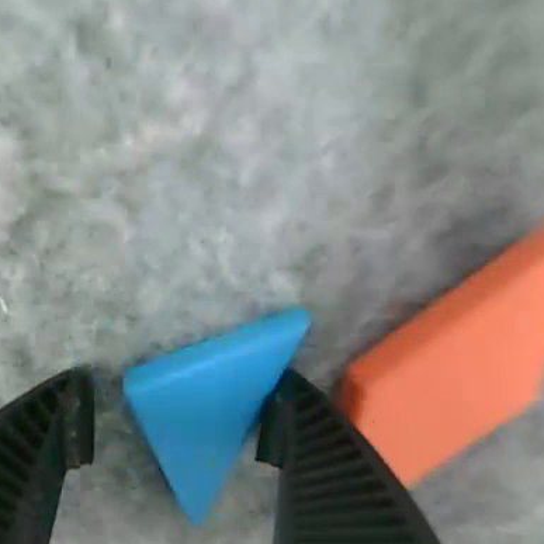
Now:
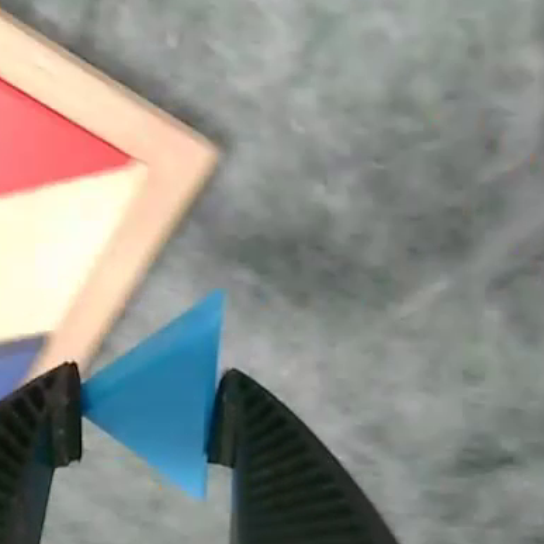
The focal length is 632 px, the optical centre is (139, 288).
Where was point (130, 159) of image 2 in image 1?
out of view
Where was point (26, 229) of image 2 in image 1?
out of view
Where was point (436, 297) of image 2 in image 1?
[138, 531]
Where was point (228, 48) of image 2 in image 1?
out of view
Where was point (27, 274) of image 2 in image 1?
out of view
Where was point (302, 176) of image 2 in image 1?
[1, 362]
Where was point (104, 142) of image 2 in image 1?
out of view
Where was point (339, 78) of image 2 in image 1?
[59, 263]
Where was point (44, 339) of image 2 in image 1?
out of view
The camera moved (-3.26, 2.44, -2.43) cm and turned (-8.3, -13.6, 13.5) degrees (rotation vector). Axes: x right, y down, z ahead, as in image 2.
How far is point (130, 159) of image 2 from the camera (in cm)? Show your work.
In image 1: out of view, so can't triangulate
Depth by eye ≈ 13.3 cm
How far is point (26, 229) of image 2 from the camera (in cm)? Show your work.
In image 1: out of view, so can't triangulate
Depth by eye ≈ 14.8 cm
